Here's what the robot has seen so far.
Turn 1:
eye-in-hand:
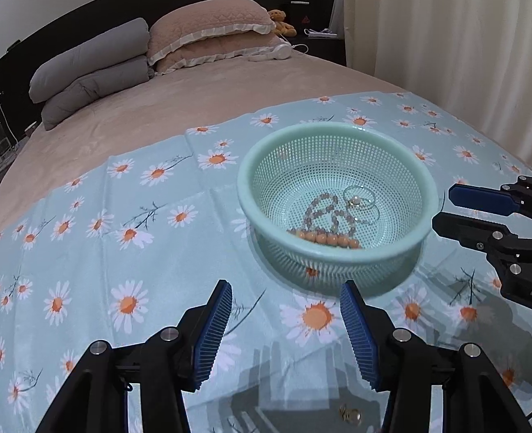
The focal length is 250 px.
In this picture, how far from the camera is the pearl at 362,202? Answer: About 31.3 cm from the camera.
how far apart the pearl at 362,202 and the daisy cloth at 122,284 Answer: I'd say 31.2 cm.
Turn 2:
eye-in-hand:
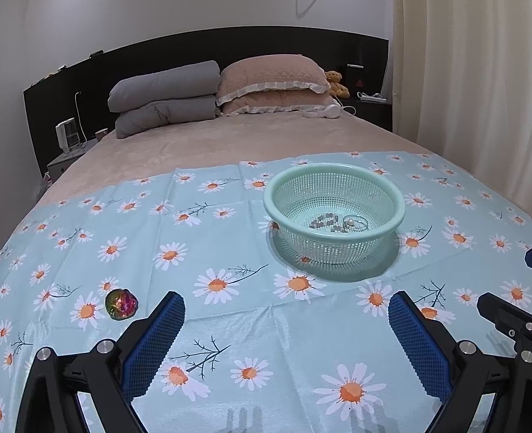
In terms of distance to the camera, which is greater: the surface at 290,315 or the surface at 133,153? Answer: The surface at 133,153, it's more distant.
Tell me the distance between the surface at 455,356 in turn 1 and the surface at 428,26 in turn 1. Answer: Approximately 141.5 cm.
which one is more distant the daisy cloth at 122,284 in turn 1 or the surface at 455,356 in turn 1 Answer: The daisy cloth at 122,284 in turn 1 is further away.
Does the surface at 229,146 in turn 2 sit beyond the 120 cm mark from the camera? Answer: no
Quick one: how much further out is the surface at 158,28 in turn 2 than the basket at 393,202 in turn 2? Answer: Estimated 93.3 cm.
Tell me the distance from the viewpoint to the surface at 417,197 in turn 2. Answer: 47.4 cm, roughly.
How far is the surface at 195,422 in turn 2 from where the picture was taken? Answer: That's 16.7 cm.
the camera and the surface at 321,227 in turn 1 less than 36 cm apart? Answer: yes
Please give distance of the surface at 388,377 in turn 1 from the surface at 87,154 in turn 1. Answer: Looks like 68.3 cm.
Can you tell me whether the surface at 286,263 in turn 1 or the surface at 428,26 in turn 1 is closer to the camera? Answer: The surface at 286,263 in turn 1 is in front.
